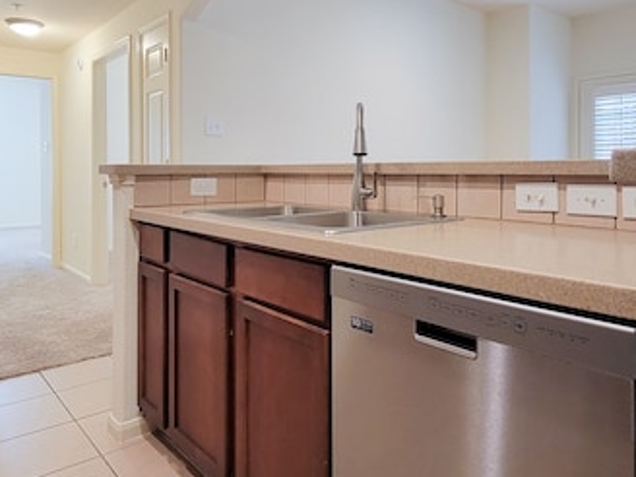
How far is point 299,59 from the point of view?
375 cm

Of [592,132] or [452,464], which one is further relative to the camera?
[592,132]

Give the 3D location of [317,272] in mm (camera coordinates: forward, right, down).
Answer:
(1233, -1, 71)

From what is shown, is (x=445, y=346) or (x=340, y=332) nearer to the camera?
(x=445, y=346)

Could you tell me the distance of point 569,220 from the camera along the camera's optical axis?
4.50ft

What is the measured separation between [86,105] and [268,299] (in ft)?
13.4

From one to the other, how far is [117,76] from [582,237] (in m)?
4.87

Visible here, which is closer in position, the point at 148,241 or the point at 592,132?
the point at 148,241

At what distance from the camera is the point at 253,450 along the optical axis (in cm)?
152

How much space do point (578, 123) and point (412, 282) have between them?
543 centimetres

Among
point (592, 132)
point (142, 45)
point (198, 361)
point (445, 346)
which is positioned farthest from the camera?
point (592, 132)

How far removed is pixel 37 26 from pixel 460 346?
4441 mm

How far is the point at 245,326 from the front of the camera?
1.50 metres

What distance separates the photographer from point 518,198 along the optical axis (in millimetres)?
1487

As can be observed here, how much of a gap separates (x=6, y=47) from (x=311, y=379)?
508 cm

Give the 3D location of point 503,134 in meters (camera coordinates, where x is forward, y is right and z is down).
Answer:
(5.28, 1.93, -1.09)

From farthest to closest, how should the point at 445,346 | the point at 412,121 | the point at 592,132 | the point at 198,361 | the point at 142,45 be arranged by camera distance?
the point at 592,132, the point at 412,121, the point at 142,45, the point at 198,361, the point at 445,346

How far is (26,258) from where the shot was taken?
19.5ft

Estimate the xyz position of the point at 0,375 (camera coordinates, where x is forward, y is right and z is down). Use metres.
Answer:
(2.85, -1.64, 0.68)

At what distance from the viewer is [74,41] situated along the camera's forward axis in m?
4.81

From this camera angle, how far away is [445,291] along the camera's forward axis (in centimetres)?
94

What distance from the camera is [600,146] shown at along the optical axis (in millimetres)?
5490

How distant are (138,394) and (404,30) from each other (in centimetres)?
367
